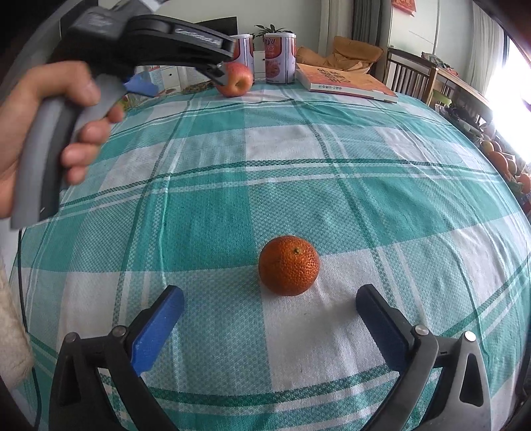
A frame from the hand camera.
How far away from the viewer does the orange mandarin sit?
approx. 4 inches

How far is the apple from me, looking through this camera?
approx. 11 inches

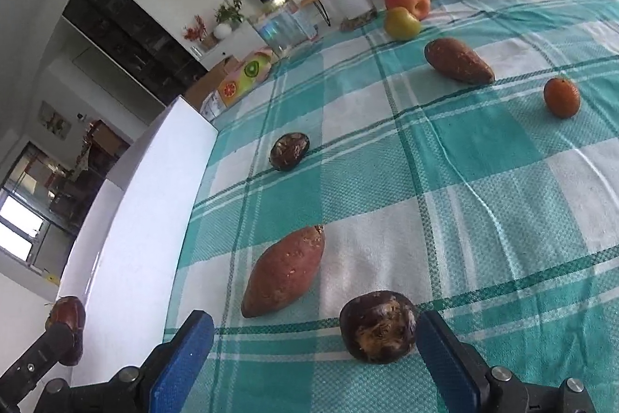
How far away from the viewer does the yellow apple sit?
approx. 11 inches

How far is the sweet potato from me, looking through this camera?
approx. 7 inches

